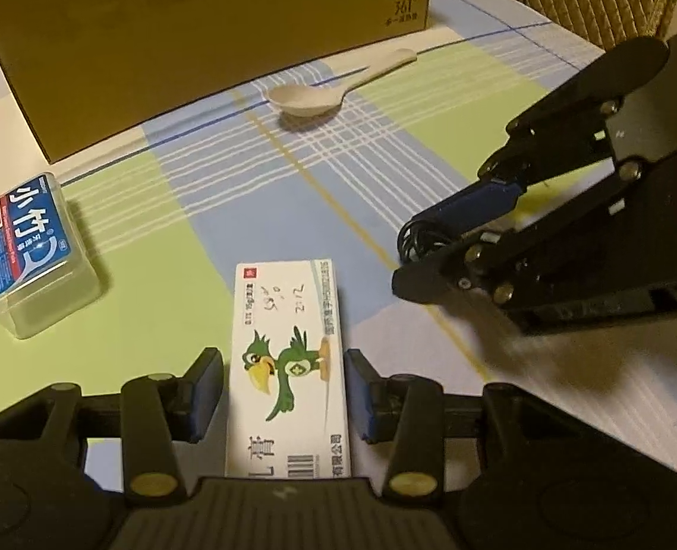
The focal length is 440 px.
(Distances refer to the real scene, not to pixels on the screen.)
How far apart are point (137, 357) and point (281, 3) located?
228 mm

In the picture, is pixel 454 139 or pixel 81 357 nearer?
pixel 81 357

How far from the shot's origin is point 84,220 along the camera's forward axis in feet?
0.680

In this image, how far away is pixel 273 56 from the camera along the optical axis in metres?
0.274

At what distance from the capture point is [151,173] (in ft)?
0.747

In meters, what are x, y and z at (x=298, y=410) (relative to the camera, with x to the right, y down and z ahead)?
(-0.012, 0.043, 0.135)

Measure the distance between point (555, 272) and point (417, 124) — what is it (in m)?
0.165

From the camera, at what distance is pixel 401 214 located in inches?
8.56

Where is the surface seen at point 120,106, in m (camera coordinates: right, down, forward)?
(-0.132, -0.103, 0.233)

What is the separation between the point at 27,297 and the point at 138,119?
14.5 cm

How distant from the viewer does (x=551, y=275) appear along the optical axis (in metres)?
0.127

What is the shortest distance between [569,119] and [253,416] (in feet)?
0.564

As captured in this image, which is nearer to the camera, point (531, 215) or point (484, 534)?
point (484, 534)

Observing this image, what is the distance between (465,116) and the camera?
0.883 feet

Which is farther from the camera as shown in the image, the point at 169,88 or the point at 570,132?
the point at 169,88

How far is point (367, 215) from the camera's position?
216mm

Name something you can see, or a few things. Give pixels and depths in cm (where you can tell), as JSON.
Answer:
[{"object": "white spoon", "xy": [311, 98], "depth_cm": 26.7}, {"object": "white ointment box", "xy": [287, 312], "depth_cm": 15.3}, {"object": "cable", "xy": [419, 243]}, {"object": "long open cardboard box", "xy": [205, 10], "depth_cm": 21.7}, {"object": "blue label", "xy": [26, 235], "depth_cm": 16.4}]

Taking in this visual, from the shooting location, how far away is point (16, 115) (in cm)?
26.3
